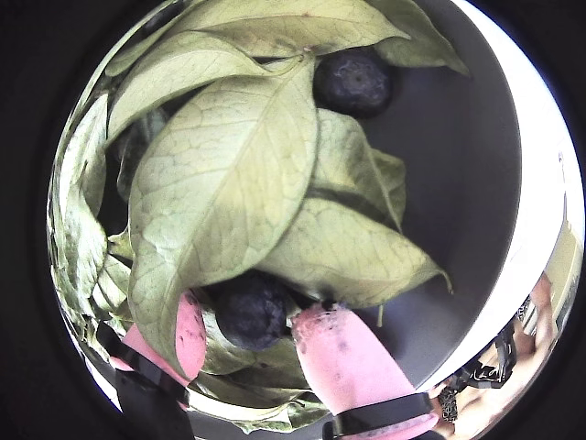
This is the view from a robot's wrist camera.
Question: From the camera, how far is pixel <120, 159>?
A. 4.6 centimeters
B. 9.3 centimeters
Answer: B

